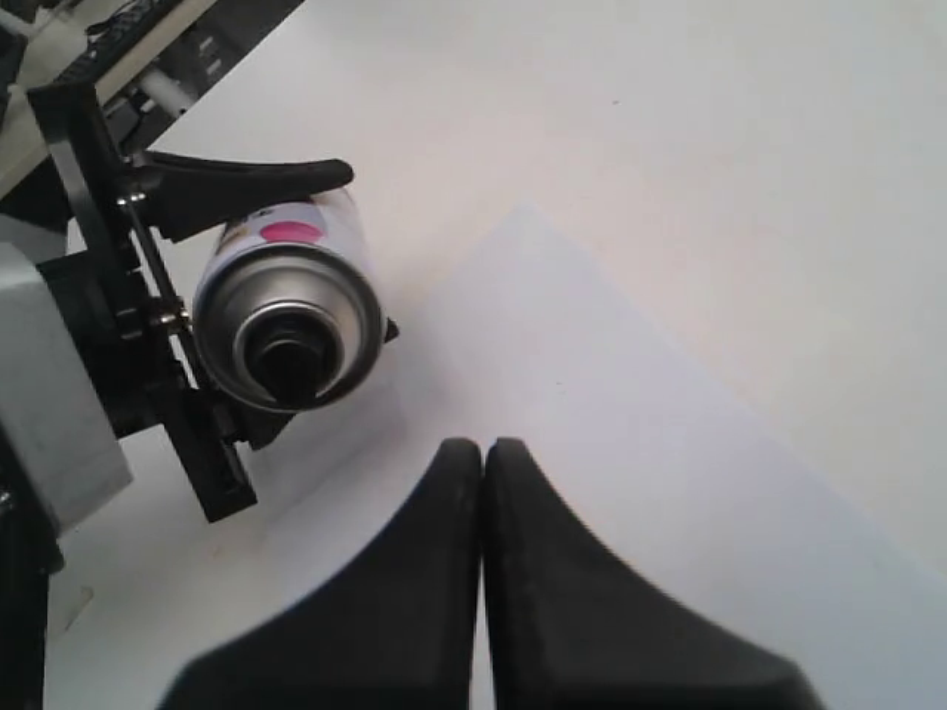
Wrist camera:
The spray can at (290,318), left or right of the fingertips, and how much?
left 0.060 m
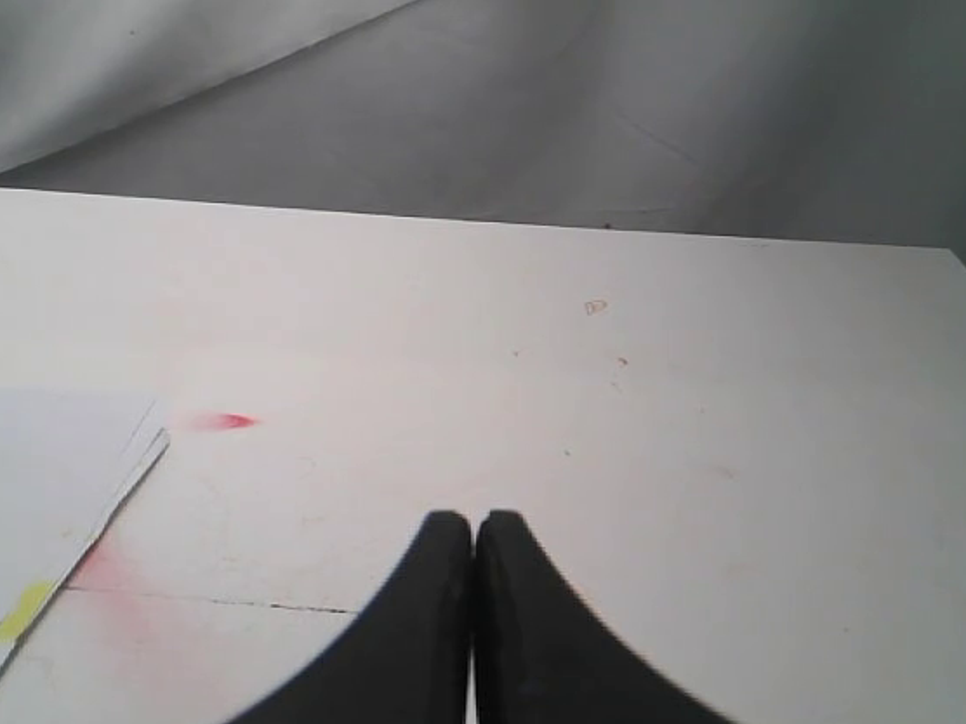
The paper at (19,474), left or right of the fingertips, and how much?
left 0.200 m
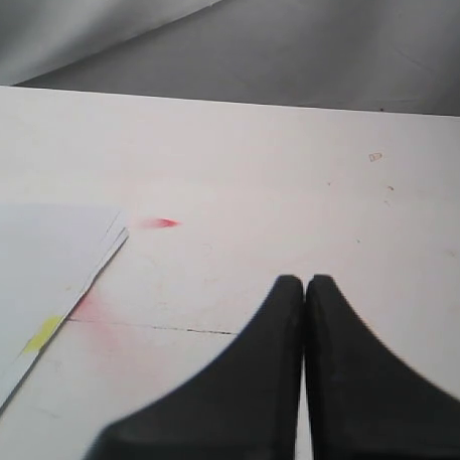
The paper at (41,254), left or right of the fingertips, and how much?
left 0.200 m
